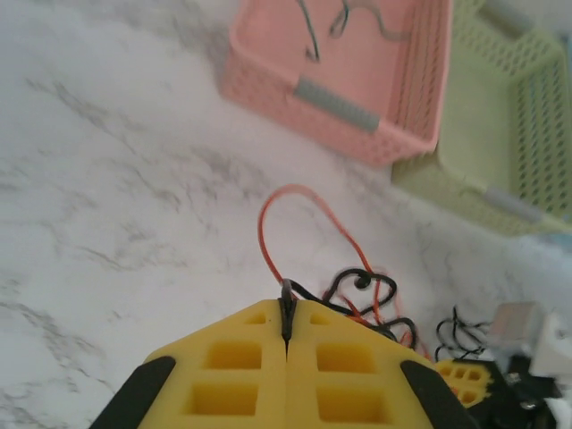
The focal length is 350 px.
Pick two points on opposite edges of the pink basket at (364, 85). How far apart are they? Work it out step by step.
Actual size ≈ 22.3 cm
Edges: (222, 83), (445, 83)
Apparent size = 445 - 222 = 223 px
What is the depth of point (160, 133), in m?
0.31
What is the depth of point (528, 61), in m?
0.50
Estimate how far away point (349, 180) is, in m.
0.38
